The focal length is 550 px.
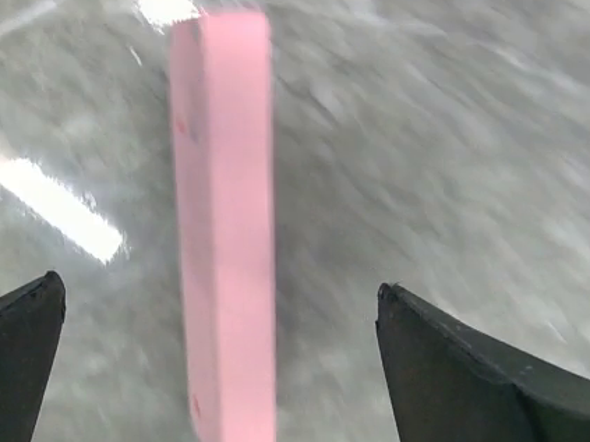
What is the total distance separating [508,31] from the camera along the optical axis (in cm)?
26.4

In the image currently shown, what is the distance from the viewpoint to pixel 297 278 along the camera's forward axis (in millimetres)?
278

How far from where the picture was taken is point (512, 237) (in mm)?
292

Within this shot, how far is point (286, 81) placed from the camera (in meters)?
0.253

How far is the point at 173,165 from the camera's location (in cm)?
25.4

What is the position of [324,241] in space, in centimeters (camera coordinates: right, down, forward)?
(1.4, 1.1, 27.6)

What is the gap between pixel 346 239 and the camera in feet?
0.910

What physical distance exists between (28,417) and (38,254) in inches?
5.89

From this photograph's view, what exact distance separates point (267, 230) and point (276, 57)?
3.25 inches

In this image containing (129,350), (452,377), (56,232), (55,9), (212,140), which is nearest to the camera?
(452,377)

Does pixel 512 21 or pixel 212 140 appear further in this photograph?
pixel 512 21

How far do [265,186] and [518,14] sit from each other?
14.7 centimetres

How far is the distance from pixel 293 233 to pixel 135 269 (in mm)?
80

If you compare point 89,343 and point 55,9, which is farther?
point 89,343

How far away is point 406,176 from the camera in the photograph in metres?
0.274

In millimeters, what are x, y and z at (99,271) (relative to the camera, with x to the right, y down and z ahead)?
(-96, 25, 261)

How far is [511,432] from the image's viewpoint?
0.258 ft

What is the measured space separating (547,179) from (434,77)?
8.0 cm

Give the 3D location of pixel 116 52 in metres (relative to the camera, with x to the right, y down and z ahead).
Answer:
(-0.080, -0.075, 0.237)

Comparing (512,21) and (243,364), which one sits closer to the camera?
(243,364)

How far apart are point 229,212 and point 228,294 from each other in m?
0.035

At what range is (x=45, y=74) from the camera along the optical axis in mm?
234

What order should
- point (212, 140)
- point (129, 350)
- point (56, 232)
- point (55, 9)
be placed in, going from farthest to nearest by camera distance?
point (129, 350), point (56, 232), point (55, 9), point (212, 140)
